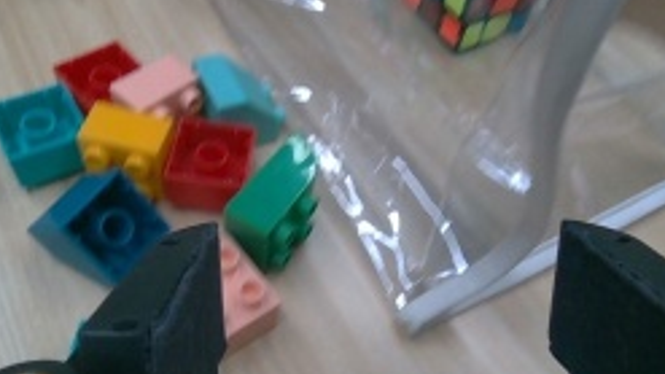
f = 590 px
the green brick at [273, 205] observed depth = 215 millimeters
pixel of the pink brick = [249, 302]
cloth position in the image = not found
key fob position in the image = not in this picture
